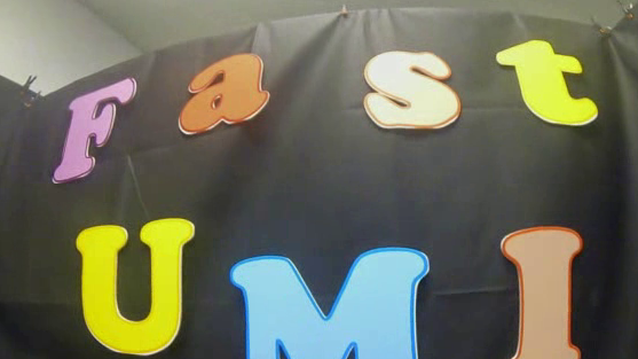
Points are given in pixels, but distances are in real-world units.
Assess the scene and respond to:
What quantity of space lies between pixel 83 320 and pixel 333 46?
2.869 feet

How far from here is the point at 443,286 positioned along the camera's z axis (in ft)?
1.714

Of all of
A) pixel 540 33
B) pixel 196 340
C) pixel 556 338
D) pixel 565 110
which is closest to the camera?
pixel 556 338

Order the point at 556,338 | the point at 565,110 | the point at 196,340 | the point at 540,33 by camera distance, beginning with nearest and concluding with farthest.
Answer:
1. the point at 556,338
2. the point at 196,340
3. the point at 565,110
4. the point at 540,33

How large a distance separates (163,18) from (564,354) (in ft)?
7.888

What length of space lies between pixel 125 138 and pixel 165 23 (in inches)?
60.60

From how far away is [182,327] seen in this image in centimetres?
57.8

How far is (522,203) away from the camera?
22.05 inches

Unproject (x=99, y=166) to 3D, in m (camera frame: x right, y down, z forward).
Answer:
(-0.515, -0.068, 0.762)

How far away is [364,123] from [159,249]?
472mm

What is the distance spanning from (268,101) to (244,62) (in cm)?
17.0

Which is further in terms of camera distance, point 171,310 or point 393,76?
point 393,76

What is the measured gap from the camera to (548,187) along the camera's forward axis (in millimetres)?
565

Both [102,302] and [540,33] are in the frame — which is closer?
[102,302]

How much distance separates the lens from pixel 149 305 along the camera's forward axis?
0.604 metres

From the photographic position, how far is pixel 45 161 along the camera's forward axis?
0.807m

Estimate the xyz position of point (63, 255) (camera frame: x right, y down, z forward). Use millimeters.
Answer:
(-584, 146, 673)

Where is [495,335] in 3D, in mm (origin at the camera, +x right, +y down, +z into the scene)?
(278, 262, 474)

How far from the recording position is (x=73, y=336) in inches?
23.19

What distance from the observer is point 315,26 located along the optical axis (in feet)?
2.868

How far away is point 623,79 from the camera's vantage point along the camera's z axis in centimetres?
61.3

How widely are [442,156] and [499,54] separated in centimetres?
36.2
